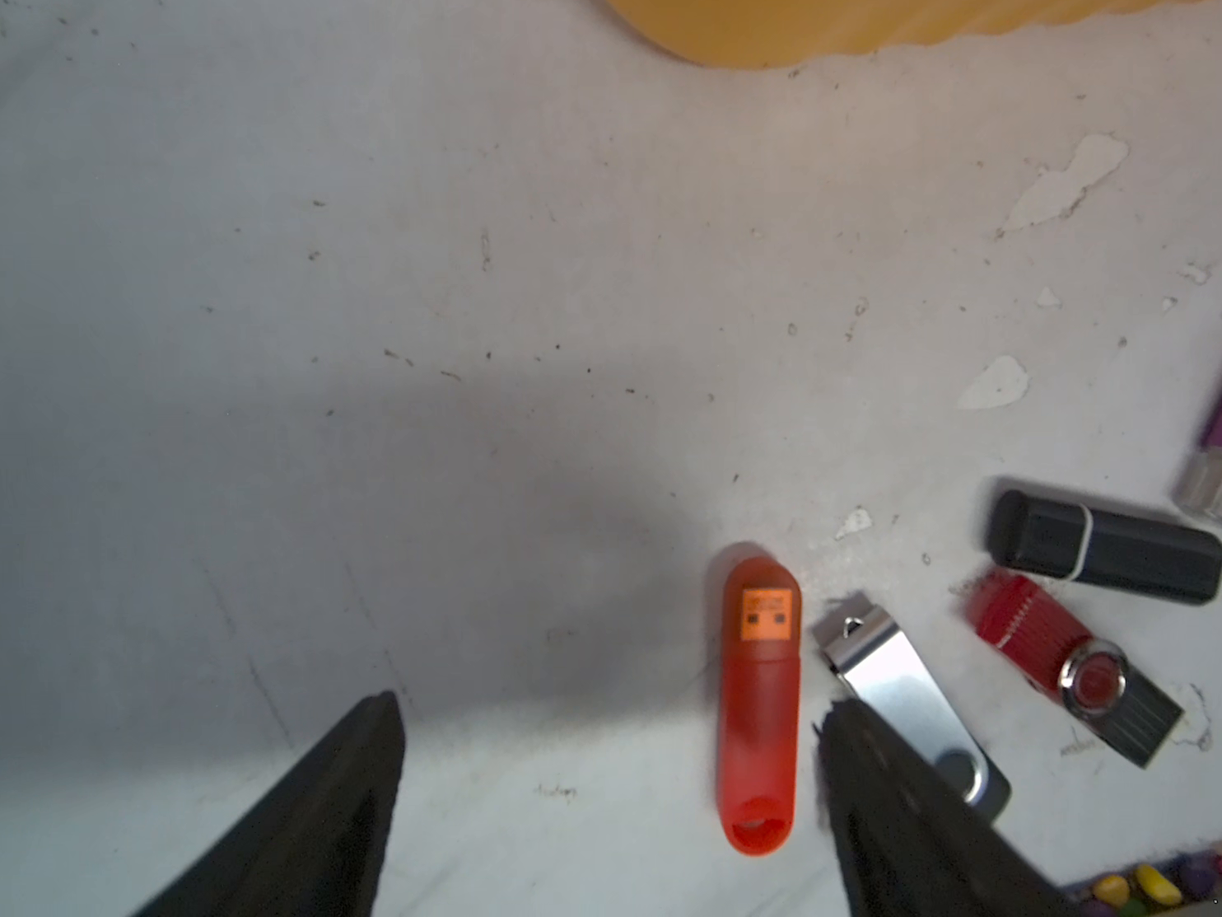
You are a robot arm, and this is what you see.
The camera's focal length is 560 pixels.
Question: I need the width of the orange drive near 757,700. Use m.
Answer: 0.017 m.

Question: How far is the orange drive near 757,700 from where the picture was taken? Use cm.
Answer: 12.2 cm.

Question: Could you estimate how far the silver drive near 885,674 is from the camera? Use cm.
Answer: 12.9 cm.

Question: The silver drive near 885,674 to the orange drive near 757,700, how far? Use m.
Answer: 0.033 m.

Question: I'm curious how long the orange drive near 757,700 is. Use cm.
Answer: 6.6 cm.

